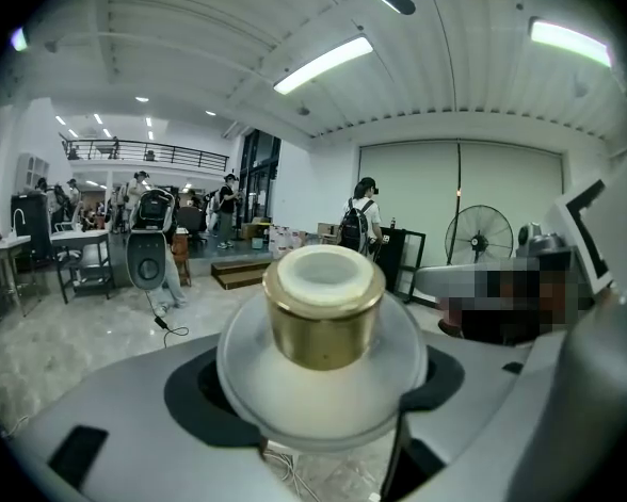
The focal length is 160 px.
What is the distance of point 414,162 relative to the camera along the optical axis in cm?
216.8

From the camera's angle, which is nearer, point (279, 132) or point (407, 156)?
point (407, 156)

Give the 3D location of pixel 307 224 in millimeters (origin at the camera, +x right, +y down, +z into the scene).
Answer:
(-131, -601, 3581)

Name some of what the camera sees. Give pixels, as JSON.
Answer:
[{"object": "container", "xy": [321, 328]}, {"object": "fan", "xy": [478, 235]}]

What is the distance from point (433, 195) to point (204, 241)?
459.8 cm

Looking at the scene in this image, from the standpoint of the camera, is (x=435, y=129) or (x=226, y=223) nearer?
(x=435, y=129)

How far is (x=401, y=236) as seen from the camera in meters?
1.940

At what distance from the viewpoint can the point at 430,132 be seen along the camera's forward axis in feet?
5.769

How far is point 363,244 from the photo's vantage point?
1533 millimetres

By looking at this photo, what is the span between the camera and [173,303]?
4.525 ft

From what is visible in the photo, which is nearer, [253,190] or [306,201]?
[306,201]

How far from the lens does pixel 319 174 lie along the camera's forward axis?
3.254 m

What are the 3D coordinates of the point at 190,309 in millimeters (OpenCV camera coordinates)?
(-1296, 618, 1400)

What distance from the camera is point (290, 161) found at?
3800 millimetres

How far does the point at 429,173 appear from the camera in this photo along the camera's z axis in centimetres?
203.9

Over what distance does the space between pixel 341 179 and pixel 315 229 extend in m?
1.171

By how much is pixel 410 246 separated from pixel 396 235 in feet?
0.892

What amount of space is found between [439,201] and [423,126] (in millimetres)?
1193
